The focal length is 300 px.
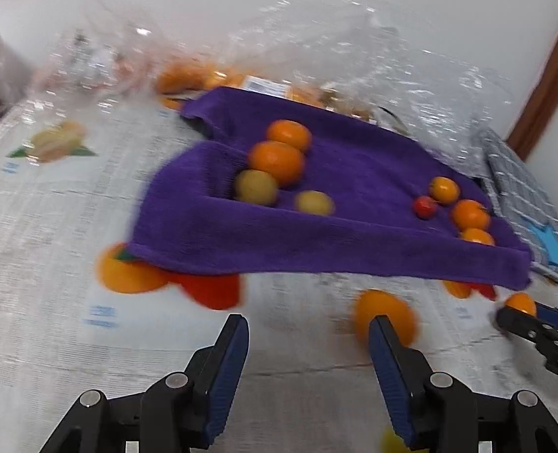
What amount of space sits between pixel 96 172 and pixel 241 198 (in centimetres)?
11.7

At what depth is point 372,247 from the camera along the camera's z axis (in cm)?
18.6

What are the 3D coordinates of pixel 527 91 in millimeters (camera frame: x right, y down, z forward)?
(606, -357, 512)

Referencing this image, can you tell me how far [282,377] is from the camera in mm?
131

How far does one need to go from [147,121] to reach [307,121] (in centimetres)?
17.6

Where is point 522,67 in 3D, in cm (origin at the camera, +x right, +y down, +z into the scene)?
(55.8, -39.3, 46.9)

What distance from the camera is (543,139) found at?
0.525m

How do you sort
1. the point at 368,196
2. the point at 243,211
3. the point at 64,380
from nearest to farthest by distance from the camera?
1. the point at 64,380
2. the point at 243,211
3. the point at 368,196

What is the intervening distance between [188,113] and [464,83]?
1.089 feet

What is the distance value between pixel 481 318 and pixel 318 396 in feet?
0.551

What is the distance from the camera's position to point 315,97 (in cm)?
39.1

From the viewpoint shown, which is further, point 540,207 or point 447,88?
point 540,207

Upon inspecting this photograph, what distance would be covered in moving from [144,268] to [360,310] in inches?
4.69

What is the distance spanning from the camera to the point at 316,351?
147 mm

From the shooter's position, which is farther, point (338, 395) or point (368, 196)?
point (368, 196)

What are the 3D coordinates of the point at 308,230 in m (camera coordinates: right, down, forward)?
(0.017, 0.003, 0.171)

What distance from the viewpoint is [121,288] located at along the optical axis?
140 mm

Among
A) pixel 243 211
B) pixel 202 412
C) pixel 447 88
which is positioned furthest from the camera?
pixel 447 88

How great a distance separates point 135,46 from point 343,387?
367 millimetres

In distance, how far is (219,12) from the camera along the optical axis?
1.236ft

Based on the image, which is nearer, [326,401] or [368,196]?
[326,401]

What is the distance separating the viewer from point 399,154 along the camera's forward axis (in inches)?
14.44

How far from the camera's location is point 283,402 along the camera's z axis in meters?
0.122
